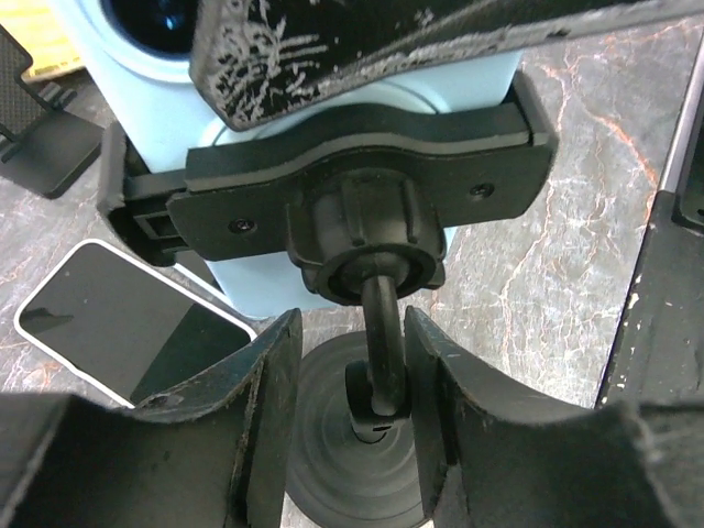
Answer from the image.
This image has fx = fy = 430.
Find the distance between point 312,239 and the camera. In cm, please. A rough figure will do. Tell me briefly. Somewhere near 8 centimetres.
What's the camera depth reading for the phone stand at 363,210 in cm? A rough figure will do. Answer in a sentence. It's roughly 8 centimetres from the lens.
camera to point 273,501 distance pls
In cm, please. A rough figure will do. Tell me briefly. 9 centimetres, roughly.
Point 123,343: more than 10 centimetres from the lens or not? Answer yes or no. yes
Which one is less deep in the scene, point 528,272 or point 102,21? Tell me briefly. Looks like point 102,21.
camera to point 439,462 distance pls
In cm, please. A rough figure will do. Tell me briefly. About 8 centimetres.
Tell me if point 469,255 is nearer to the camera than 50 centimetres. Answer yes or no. yes
